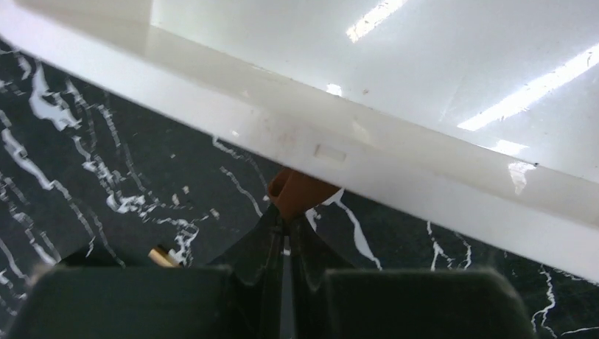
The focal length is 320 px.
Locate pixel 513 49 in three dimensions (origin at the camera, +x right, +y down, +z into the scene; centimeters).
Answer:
(9.2, -5.1, 13.8)

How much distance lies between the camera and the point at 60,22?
11.0cm

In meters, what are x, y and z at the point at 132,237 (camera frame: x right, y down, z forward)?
(-0.120, 0.049, 0.224)

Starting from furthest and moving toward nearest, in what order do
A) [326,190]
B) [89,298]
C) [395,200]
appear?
[326,190] > [395,200] > [89,298]

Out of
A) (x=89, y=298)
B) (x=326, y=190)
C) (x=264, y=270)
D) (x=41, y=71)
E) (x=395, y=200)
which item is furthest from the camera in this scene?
(x=41, y=71)

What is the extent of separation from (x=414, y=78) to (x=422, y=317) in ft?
0.457

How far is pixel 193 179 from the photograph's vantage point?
0.197 metres

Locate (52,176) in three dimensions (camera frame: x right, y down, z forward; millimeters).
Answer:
(-180, 5, 225)

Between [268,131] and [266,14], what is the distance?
8.2 cm

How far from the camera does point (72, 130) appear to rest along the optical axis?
0.208 metres

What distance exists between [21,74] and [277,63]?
177 mm

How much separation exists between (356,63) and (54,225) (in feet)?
0.827

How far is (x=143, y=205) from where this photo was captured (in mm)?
212

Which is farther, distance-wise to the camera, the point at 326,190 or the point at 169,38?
the point at 169,38

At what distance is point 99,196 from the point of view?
0.719 feet

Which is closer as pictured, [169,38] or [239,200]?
[169,38]

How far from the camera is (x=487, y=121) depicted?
148mm

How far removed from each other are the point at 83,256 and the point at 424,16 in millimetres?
281

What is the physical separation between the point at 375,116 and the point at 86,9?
0.139 metres

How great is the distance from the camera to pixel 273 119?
0.343 feet

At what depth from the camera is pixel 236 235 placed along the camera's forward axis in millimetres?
202

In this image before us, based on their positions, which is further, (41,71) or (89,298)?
(41,71)

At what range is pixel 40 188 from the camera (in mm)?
231
